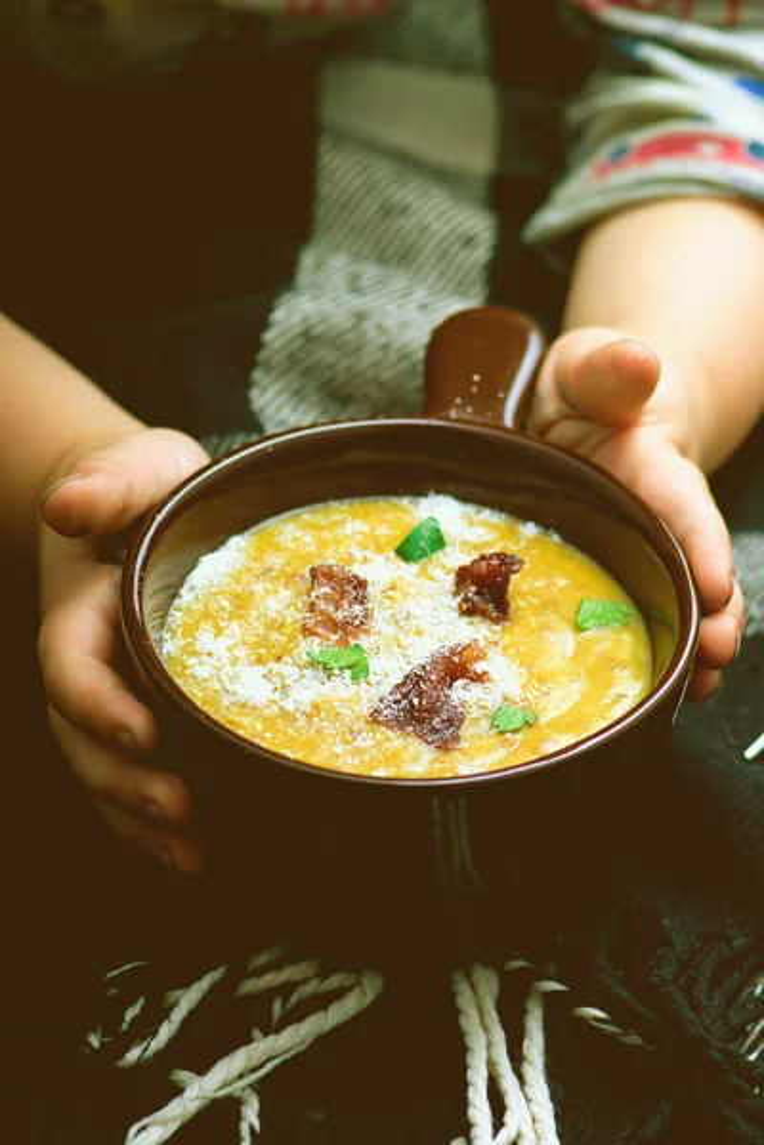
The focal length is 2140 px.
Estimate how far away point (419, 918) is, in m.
0.487
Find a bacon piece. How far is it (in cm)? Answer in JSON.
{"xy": [432, 697], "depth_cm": 49.6}
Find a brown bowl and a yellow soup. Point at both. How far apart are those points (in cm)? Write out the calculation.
Brown bowl: at (369, 817), depth: about 45.4 cm
Yellow soup: at (403, 640), depth: about 52.3 cm
Offset across the image: about 3.6 cm
Depth offset = 52.3 - 45.4 = 6.9 cm
Straight-line distance = sqrt(offset across the image^2 + depth offset^2) = sqrt(3.6^2 + 6.9^2) = 7.8 cm
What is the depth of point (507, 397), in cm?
57.4
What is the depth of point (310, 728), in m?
0.495
